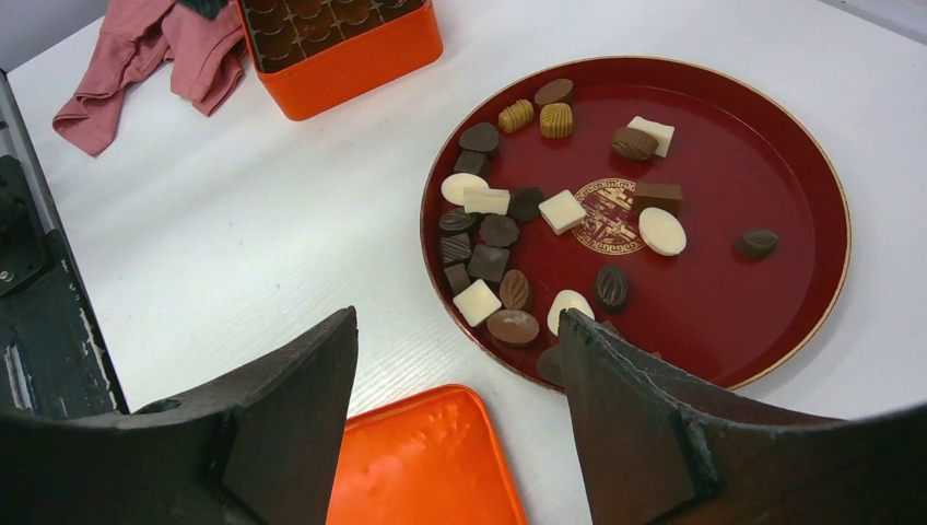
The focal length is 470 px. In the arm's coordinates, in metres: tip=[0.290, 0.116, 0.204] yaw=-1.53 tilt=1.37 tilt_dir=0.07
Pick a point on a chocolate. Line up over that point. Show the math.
Chocolate: pixel (491, 257)
Where the gripper would land: (506, 419)
Offset right in the image ≈ -0.004 m
Offset up in the image ≈ 0.113 m
Image right, in the arm's axes = (cos(yaw), sin(yaw)) = (cos(-1.53), sin(-1.53)) = (0.041, -0.999)
Image up, in the arm's axes = (-sin(yaw), cos(yaw)) = (0.999, 0.041)
Move = offset right · image right + offset up · image up = -0.004 · (0.041, -0.999) + 0.113 · (0.999, 0.041) = (0.113, 0.009) m
Target = tip + move = (0.290, 0.116) + (0.113, 0.009) = (0.403, 0.125) m
Length of the move = √(0.113² + 0.009²) = 0.113 m
Lined up already (within 0.02 m)? 0.113 ≥ 0.02, so no
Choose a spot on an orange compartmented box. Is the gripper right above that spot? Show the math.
Orange compartmented box: pixel (329, 46)
Where the gripper would land: (506, 419)
Offset right in the image ≈ -0.156 m
Offset up in the image ≈ 0.354 m
Image right, in the arm's axes = (cos(yaw), sin(yaw)) = (cos(-1.53), sin(-1.53)) = (0.041, -0.999)
Image up, in the arm's axes = (-sin(yaw), cos(yaw)) = (0.999, 0.041)
Move = offset right · image right + offset up · image up = -0.156 · (0.041, -0.999) + 0.354 · (0.999, 0.041) = (0.347, 0.170) m
Target = tip + move = (0.290, 0.116) + (0.347, 0.170) = (0.637, 0.286) m
Length of the move = √(0.347² + 0.170²) = 0.386 m
Lined up (within 0.02 m)? 0.386 ≥ 0.02, so no
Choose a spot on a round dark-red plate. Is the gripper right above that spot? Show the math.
Round dark-red plate: pixel (725, 311)
Where the gripper would land: (506, 419)
Offset right in the image ≈ 0.154 m
Offset up in the image ≈ 0.066 m
Image right, in the arm's axes = (cos(yaw), sin(yaw)) = (cos(-1.53), sin(-1.53)) = (0.041, -0.999)
Image up, in the arm's axes = (-sin(yaw), cos(yaw)) = (0.999, 0.041)
Move = offset right · image right + offset up · image up = 0.154 · (0.041, -0.999) + 0.066 · (0.999, 0.041) = (0.072, -0.151) m
Target = tip + move = (0.290, 0.116) + (0.072, -0.151) = (0.362, -0.035) m
Length of the move = √(0.072² + (-0.151)²) = 0.167 m
Lined up (within 0.02 m)? 0.167 ≥ 0.02, so no
